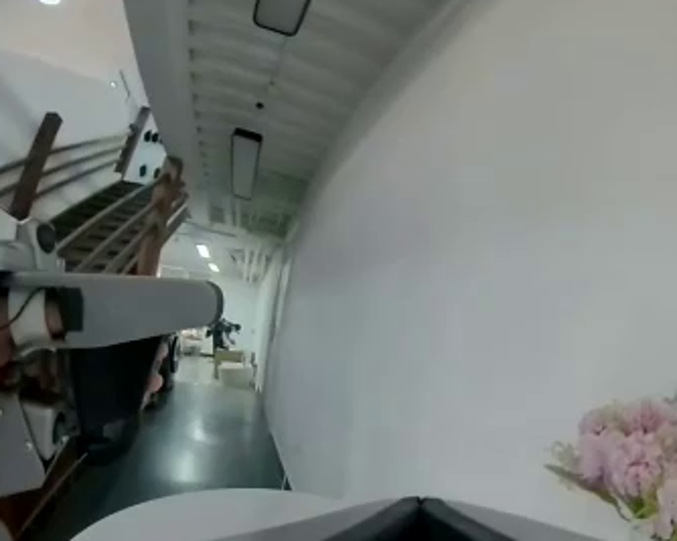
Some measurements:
### Need the closer of the spot at pixel column 230, row 130 and the spot at pixel column 369, row 280 to the camera.
spot at pixel column 369, row 280

### How far is it from the spot at pixel column 311, row 408 over to the spot at pixel column 408, row 335? [cm] Number only.
105.9

### Estimate the distance that separates the spot at pixel column 657, row 126 and the spot at pixel column 236, row 195. [cm] Number only.
354.5

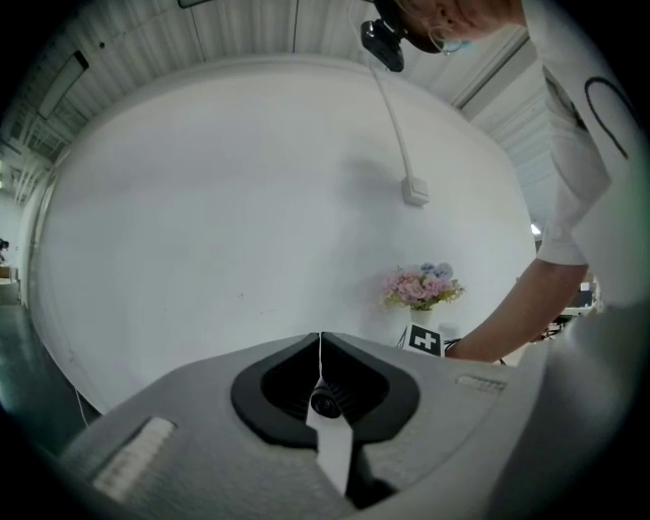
### How far is it from the spot at pixel column 366, row 176 over to the spot at pixel column 318, row 172? [cm] Number only.
15.9

### Estimate the distance that separates the spot at pixel column 437, row 342 and the spot at pixel column 344, row 155. [cm] Number only.
56.4

